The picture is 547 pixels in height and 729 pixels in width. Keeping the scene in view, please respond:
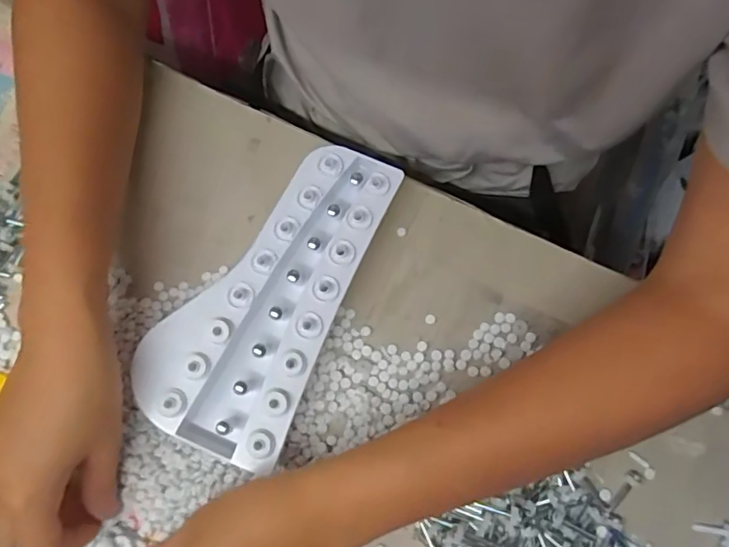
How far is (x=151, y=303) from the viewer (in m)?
0.394

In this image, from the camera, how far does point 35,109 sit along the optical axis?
0.338 m

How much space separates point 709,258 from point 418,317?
0.185 meters

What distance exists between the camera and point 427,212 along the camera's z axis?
0.407 metres

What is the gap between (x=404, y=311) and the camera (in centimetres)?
39.0

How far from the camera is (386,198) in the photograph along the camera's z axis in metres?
0.374

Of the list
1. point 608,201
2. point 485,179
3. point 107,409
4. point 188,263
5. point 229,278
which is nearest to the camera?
point 107,409

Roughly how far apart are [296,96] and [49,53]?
0.209 metres

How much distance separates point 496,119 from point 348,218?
127 mm

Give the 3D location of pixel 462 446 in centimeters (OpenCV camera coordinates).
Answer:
(5.3, 9.3, 28.5)

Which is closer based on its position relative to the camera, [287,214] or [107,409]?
[107,409]

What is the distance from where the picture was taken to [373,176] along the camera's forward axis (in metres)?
0.375

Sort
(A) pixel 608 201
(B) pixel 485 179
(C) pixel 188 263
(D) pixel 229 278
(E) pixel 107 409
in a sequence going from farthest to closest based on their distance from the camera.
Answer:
(A) pixel 608 201 → (B) pixel 485 179 → (C) pixel 188 263 → (D) pixel 229 278 → (E) pixel 107 409

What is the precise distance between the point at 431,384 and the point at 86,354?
225 mm

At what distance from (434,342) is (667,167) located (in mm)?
534

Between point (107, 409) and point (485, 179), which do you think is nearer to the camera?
point (107, 409)

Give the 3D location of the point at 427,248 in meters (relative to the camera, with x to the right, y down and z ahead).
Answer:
(0.048, -0.019, 0.402)

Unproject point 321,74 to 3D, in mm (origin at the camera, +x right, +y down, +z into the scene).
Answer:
(-32, -148, 393)

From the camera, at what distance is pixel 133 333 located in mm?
386

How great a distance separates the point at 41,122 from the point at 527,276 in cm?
34.4

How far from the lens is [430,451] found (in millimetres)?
290

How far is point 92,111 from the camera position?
352 millimetres

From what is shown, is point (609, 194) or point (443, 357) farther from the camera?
point (609, 194)
